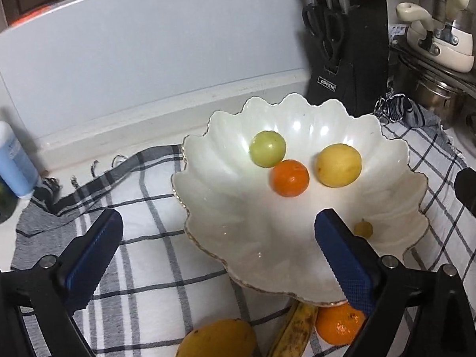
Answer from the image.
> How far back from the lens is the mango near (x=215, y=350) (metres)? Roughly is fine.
Close to 0.14 metres.
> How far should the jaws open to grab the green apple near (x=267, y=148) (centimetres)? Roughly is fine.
The green apple near (x=267, y=148): about 5 centimetres.
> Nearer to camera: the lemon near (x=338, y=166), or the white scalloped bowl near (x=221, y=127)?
The lemon is closest.
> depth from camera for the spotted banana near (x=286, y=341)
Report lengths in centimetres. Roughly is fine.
It's 14 centimetres away.
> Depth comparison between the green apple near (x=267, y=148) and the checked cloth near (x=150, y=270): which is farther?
That's the green apple.
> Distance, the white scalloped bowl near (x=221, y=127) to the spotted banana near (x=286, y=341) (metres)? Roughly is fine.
About 0.26 metres, straight-line.
